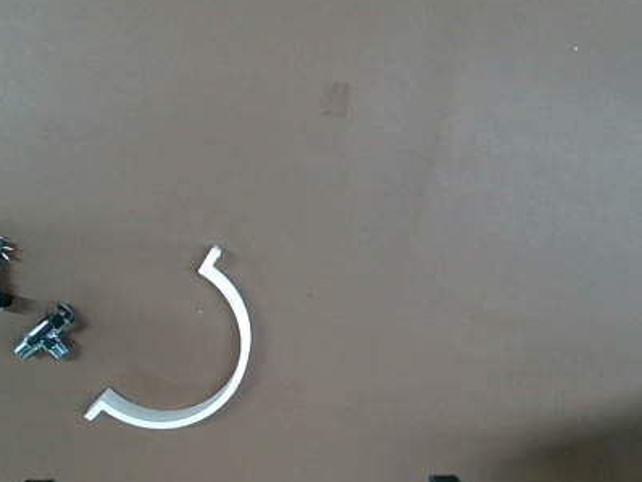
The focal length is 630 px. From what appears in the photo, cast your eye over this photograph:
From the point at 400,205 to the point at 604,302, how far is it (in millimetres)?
209

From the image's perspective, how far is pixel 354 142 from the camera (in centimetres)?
55.2

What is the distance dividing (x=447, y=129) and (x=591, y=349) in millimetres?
244

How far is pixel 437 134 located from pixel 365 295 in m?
0.156

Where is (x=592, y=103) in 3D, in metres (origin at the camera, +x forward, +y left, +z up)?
(0.562, -0.237, 0.120)

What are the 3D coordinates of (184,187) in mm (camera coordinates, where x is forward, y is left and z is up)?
(547, 121, 47)

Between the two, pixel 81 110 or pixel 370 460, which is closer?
pixel 81 110

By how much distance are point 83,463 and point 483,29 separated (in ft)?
1.750

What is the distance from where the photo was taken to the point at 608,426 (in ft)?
1.962

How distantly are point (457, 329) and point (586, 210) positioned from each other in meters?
0.157

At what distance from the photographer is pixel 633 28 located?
21.90 inches

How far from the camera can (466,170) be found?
562 millimetres

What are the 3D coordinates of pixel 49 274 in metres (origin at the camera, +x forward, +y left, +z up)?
(0.547, 0.244, -0.030)

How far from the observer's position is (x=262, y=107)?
1.783ft

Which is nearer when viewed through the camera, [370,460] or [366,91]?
[366,91]

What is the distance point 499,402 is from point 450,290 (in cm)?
11.7

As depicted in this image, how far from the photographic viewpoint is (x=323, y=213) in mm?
557

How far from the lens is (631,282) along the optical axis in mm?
583

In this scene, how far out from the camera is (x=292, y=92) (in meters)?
0.544

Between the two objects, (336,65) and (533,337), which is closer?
(336,65)

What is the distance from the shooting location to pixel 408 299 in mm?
572
